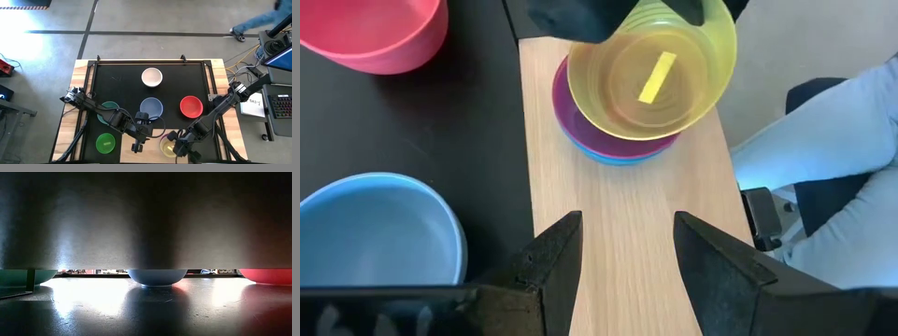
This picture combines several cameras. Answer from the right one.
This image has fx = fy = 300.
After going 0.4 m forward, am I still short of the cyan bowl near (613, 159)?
no

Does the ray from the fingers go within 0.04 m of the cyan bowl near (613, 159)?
yes

